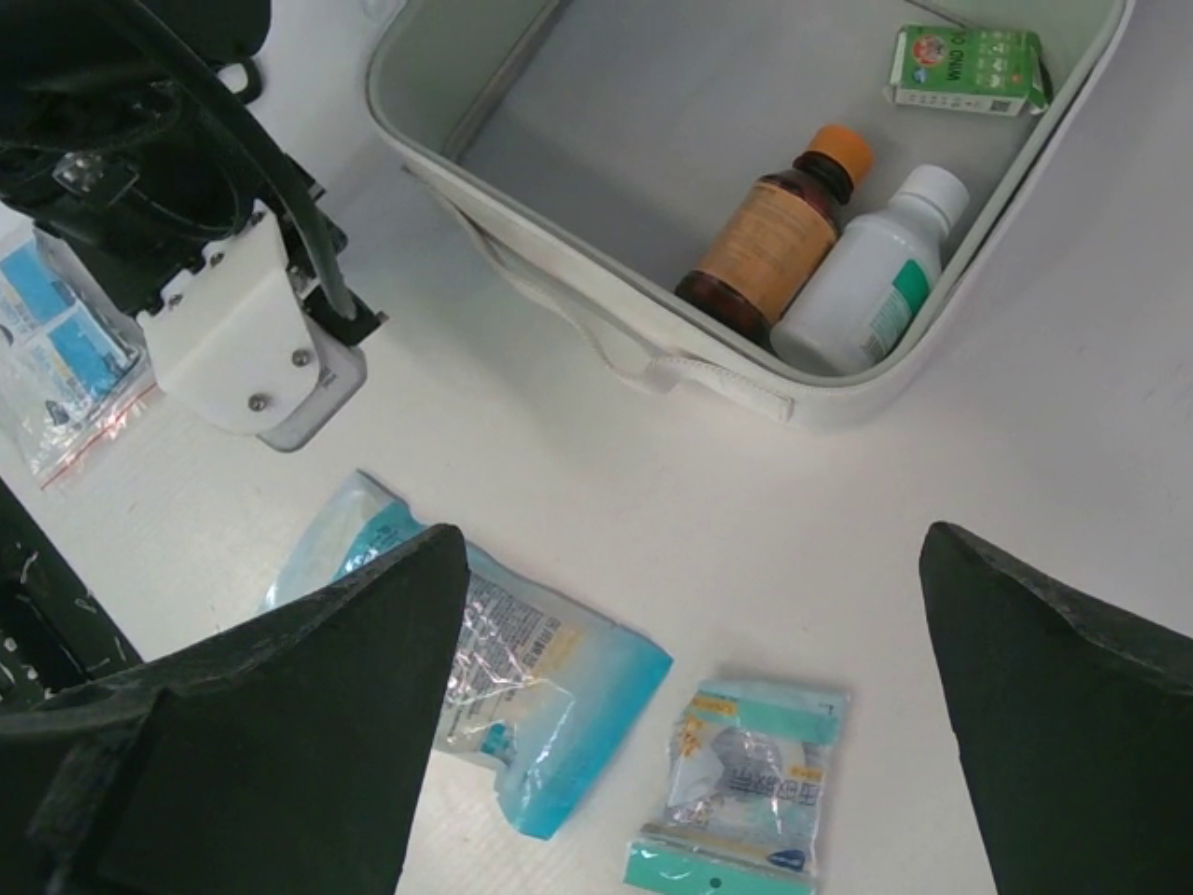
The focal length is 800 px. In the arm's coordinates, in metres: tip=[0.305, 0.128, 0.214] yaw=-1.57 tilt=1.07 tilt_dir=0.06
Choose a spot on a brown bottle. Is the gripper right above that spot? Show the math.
Brown bottle: at (752, 271)
Where the gripper would land: (745, 568)
Error right in the image: about 0.007 m
Error up in the image: about 0.119 m
Image right, in the arm's axes = (cos(yaw), sin(yaw)) = (cos(-1.57), sin(-1.57)) = (0.001, -1.000)
Image up, in the arm's axes = (-sin(yaw), cos(yaw)) = (1.000, 0.001)
Move = error right * image right + error up * image up = 0.007 * (0.001, -1.000) + 0.119 * (1.000, 0.001) = (0.119, -0.007) m
Target = tip + move = (0.305, 0.128) + (0.119, -0.007) = (0.424, 0.121) m
Length of the move = sqrt(0.119^2 + (-0.007)^2) = 0.119 m
Lined up (within 0.02 m)? 0.119 >= 0.02, so no
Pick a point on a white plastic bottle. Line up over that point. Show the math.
White plastic bottle: at (862, 297)
Where the gripper would land: (745, 568)
Error right in the image: about 0.051 m
Error up in the image: about 0.106 m
Image right, in the arm's axes = (cos(yaw), sin(yaw)) = (cos(-1.57), sin(-1.57)) = (0.001, -1.000)
Image up, in the arm's axes = (-sin(yaw), cos(yaw)) = (1.000, 0.001)
Move = error right * image right + error up * image up = 0.051 * (0.001, -1.000) + 0.106 * (1.000, 0.001) = (0.106, -0.051) m
Target = tip + move = (0.305, 0.128) + (0.106, -0.051) = (0.411, 0.077) m
Length of the move = sqrt(0.106^2 + (-0.051)^2) = 0.118 m
Lined up before the move (within 0.02 m)? 0.118 >= 0.02, so no
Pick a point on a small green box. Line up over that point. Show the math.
Small green box: at (966, 69)
Where the gripper would land: (745, 568)
Error right in the image: about 0.104 m
Error up in the image: about 0.220 m
Image right, in the arm's axes = (cos(yaw), sin(yaw)) = (cos(-1.57), sin(-1.57)) = (0.001, -1.000)
Image up, in the arm's axes = (-sin(yaw), cos(yaw)) = (1.000, 0.001)
Move = error right * image right + error up * image up = 0.104 * (0.001, -1.000) + 0.220 * (1.000, 0.001) = (0.220, -0.104) m
Target = tip + move = (0.305, 0.128) + (0.220, -0.104) = (0.525, 0.024) m
Length of the move = sqrt(0.220^2 + (-0.104)^2) = 0.243 m
Lined up before the move (within 0.02 m)? 0.243 >= 0.02, so no
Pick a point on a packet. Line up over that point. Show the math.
Packet: at (731, 838)
Where the gripper would land: (745, 568)
Error right in the image: about -0.006 m
Error up in the image: about -0.109 m
Image right, in the arm's axes = (cos(yaw), sin(yaw)) = (cos(-1.57), sin(-1.57)) = (0.001, -1.000)
Image up, in the arm's axes = (-sin(yaw), cos(yaw)) = (1.000, 0.001)
Move = error right * image right + error up * image up = -0.006 * (0.001, -1.000) + (-0.109) * (1.000, 0.001) = (-0.109, 0.006) m
Target = tip + move = (0.305, 0.128) + (-0.109, 0.006) = (0.196, 0.134) m
Length of the move = sqrt((-0.109)^2 + 0.006^2) = 0.109 m
Lined up before the move (within 0.02 m)? 0.109 >= 0.02, so no
